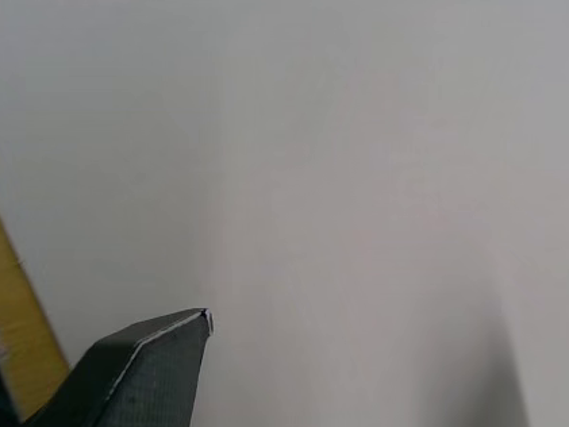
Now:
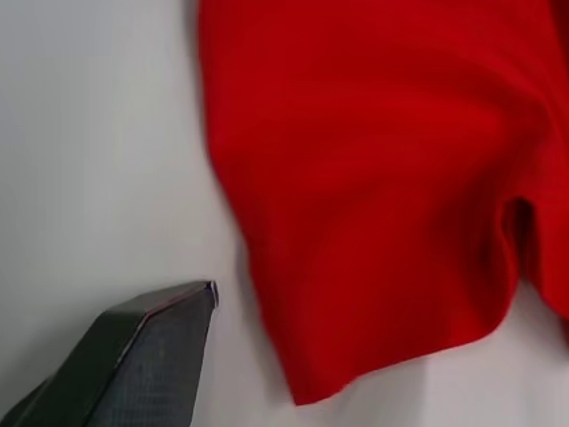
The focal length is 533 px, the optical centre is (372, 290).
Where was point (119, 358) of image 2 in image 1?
on the gripper
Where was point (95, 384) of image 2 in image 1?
on the gripper
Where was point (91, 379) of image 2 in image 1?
on the gripper
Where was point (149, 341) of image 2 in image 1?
on the gripper
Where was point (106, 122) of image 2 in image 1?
out of view
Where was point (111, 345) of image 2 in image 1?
on the gripper
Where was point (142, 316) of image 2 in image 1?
on the gripper
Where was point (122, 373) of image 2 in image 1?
on the gripper
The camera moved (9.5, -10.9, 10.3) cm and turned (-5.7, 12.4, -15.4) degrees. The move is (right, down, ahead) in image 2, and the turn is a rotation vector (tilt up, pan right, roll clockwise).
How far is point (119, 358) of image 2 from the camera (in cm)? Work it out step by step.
In image 1: it moves with the camera, so can't triangulate
Depth by eye ≈ 6.4 cm
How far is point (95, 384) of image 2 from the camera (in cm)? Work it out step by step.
In image 1: it moves with the camera, so can't triangulate
Depth by eye ≈ 6.1 cm
